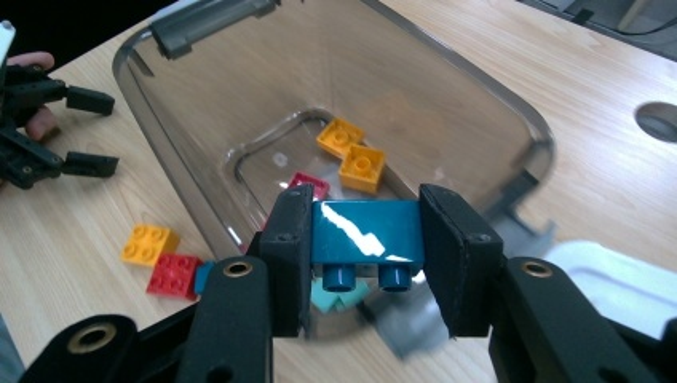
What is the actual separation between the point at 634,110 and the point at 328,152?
0.963 feet

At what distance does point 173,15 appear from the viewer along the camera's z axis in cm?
24.2

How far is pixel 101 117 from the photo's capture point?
37.5cm

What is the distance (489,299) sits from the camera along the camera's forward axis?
0.074 meters

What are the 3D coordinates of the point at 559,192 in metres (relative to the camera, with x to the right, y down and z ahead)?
(0.188, 0.000, 0.290)

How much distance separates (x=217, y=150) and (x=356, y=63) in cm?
15.5

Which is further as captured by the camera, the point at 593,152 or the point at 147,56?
the point at 593,152

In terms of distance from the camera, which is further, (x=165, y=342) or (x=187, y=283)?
(x=187, y=283)

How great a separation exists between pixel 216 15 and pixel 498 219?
23.6 cm

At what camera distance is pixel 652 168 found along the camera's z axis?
29.4 cm

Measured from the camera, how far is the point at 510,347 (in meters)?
0.066

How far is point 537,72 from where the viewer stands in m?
0.359

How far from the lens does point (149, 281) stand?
0.255 metres

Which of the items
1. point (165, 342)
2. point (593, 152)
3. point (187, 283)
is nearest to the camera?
point (165, 342)

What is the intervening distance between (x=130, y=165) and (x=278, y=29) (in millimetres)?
196

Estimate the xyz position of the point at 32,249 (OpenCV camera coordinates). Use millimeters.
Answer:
(-265, 50, 300)

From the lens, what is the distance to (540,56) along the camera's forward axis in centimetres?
37.0
